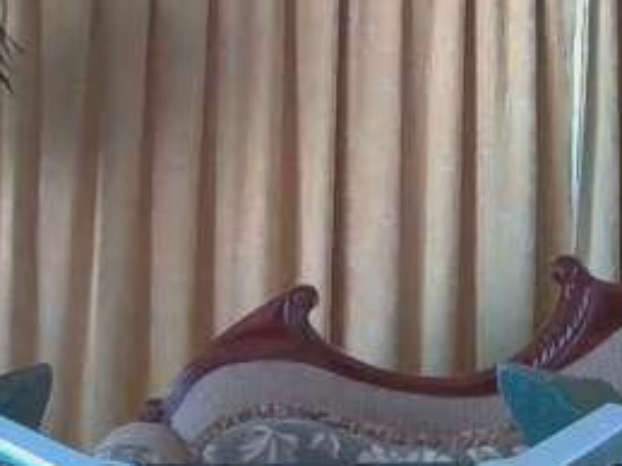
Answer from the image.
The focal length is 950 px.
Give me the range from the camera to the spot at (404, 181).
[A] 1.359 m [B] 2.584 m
B

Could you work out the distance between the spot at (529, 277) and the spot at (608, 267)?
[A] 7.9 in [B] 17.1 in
A

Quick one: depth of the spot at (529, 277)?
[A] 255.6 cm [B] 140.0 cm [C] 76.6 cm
A

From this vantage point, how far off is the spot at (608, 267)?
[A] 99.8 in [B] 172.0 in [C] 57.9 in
A

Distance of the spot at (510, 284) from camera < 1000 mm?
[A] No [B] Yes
A

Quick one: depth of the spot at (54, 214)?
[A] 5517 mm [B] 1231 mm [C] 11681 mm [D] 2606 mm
D

